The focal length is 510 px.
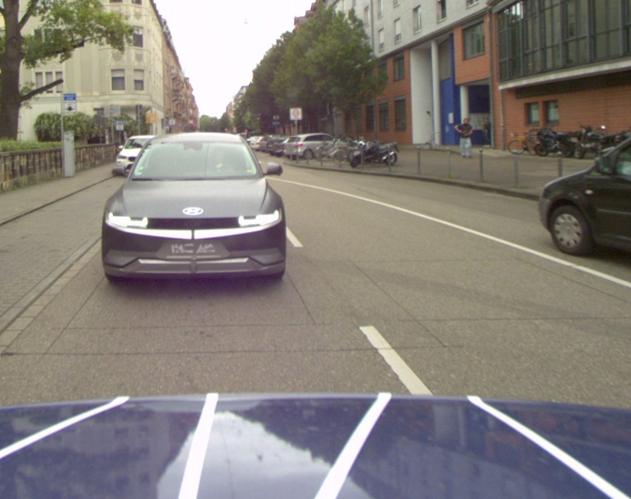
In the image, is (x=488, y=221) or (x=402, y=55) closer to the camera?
(x=488, y=221)

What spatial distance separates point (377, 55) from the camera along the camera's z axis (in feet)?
139

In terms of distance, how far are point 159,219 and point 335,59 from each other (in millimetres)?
33327

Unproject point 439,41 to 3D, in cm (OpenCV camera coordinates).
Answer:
(786, -1340, 3305)

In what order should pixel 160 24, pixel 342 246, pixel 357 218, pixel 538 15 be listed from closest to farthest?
1. pixel 342 246
2. pixel 357 218
3. pixel 538 15
4. pixel 160 24

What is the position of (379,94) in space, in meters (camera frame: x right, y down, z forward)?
(4.39, -11.05, 36.57)

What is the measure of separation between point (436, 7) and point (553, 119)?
12.5 m

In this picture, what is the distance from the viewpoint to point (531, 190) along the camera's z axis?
1444 cm

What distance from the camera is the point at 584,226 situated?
6.94 m

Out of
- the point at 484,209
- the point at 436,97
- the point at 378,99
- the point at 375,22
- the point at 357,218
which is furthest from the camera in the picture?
the point at 375,22

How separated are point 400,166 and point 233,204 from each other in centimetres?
1801

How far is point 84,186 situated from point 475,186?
11.8m

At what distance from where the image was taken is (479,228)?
9815mm

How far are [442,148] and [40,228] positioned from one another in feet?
86.2

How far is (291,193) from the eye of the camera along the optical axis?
47.6 feet

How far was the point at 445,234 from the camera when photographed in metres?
9.14

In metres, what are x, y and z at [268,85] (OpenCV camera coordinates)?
(-5.84, -20.11, 60.75)

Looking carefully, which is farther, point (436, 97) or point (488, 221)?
point (436, 97)

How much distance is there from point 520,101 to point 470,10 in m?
6.80

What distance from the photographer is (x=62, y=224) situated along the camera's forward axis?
365 inches

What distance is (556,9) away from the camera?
22.0 metres

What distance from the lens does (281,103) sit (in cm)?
5831

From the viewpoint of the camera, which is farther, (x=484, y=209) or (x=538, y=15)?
(x=538, y=15)
